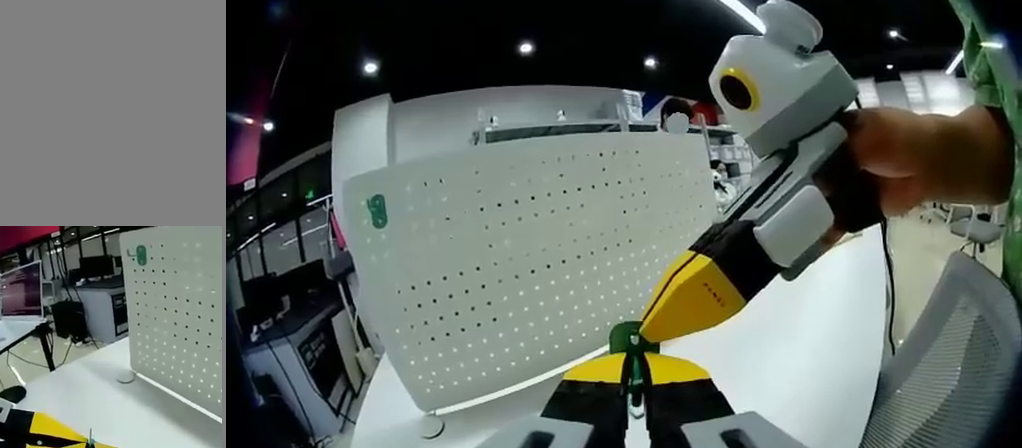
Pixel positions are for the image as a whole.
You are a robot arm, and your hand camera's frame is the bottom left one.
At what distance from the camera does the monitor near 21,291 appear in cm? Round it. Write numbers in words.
seventy-two centimetres
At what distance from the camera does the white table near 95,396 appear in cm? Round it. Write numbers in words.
forty-four centimetres
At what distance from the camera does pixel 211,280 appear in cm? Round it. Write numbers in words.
twenty-seven centimetres
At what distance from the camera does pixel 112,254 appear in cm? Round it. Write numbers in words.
four hundred eighteen centimetres
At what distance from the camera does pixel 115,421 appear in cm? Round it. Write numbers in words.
thirty-six centimetres
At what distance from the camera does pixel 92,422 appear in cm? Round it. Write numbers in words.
thirty-six centimetres
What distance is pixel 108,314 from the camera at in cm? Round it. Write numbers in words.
two hundred thirty-eight centimetres
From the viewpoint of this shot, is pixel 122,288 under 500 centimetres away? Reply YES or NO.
YES
